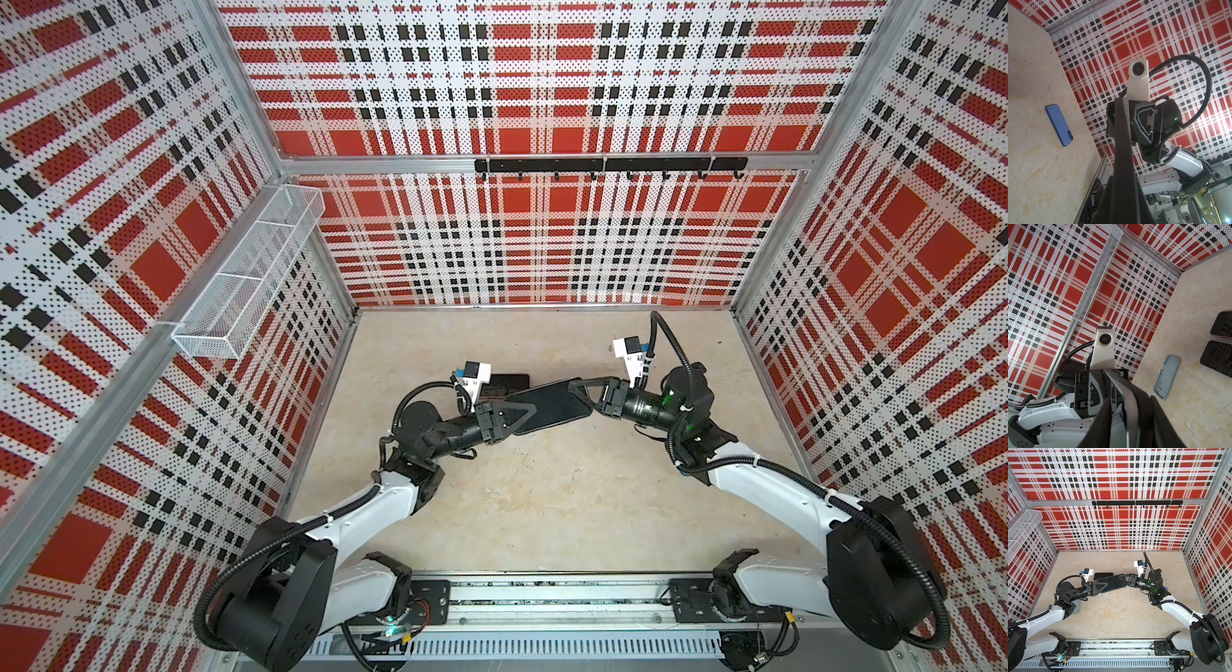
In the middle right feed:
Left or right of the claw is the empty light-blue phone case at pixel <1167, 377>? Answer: I'd say right.
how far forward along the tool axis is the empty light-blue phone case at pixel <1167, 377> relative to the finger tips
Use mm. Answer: It's 282 millimetres.
